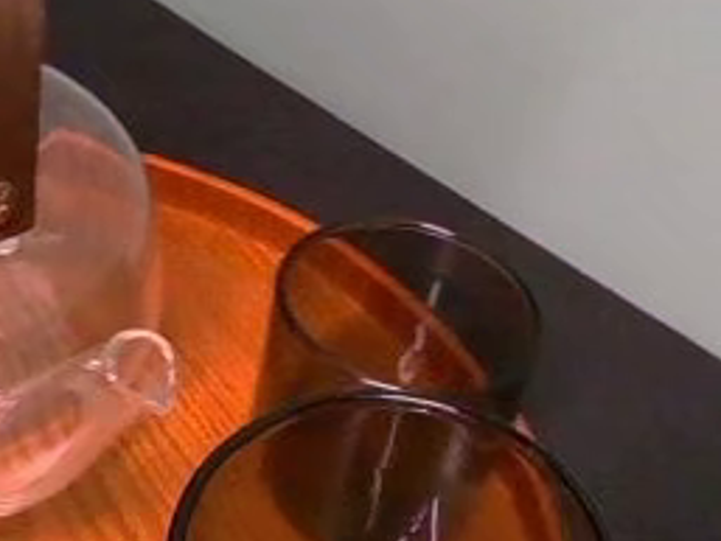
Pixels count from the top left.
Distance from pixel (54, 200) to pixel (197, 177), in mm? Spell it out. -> one hundred thirty-three millimetres
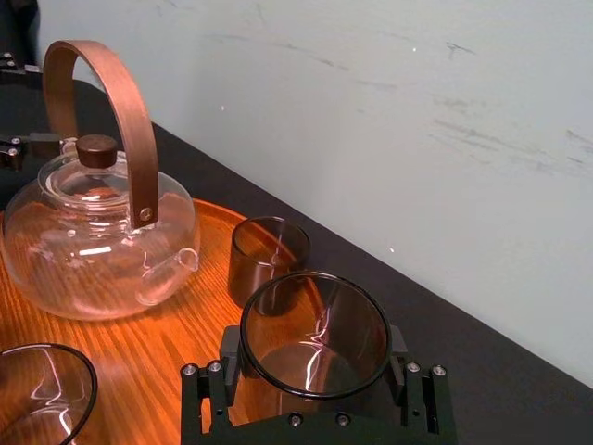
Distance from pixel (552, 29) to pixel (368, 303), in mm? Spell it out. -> two hundred forty-nine millimetres
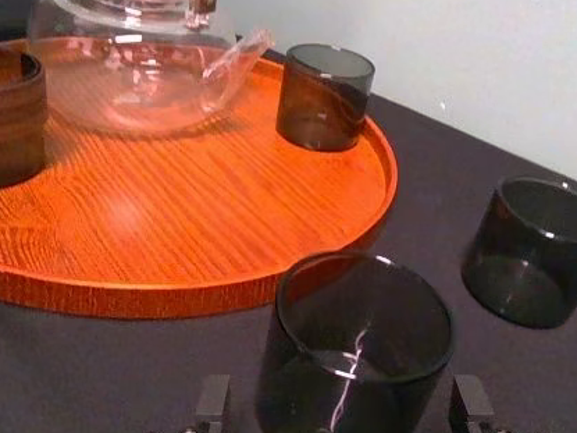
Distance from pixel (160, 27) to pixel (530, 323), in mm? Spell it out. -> two hundred seventy-six millimetres
